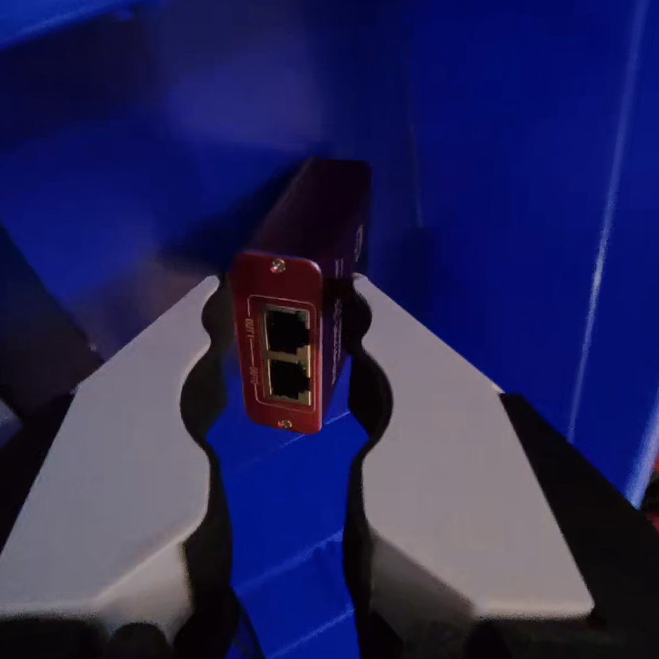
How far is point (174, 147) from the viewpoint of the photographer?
0.161 meters

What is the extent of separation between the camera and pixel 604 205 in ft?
0.475

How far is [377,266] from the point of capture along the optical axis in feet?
0.727

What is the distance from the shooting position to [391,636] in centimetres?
17.0

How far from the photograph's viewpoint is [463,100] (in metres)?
0.167
